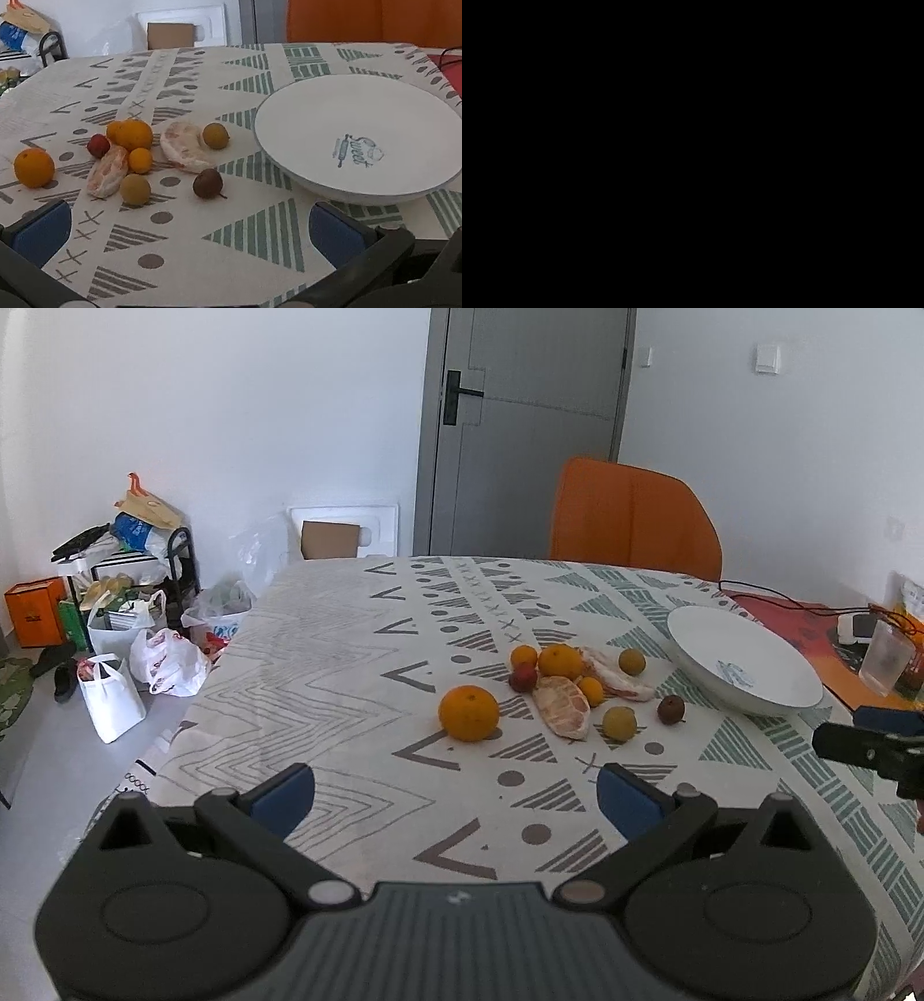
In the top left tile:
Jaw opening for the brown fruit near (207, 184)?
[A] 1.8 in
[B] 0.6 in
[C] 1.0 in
C
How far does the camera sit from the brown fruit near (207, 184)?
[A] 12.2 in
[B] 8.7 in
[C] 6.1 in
A
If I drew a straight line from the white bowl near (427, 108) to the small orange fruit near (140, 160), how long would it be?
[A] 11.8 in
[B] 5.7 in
A
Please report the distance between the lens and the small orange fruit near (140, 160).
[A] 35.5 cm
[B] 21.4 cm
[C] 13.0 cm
A
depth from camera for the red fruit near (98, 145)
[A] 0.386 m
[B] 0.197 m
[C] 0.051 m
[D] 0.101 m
A
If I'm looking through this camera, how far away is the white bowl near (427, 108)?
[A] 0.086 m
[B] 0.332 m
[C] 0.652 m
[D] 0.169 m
B
